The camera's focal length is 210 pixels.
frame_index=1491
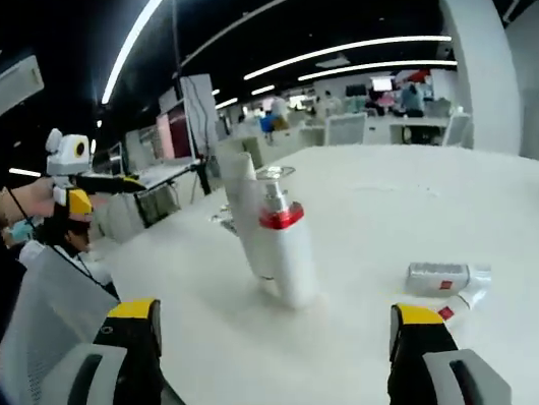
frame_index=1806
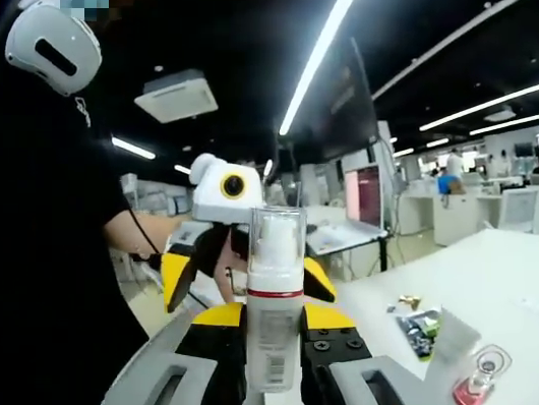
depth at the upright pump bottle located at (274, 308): 94 mm
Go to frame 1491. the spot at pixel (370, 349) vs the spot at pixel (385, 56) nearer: the spot at pixel (370, 349)
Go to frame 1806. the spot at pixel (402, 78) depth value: 2708 mm
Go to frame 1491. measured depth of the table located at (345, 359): 160 mm
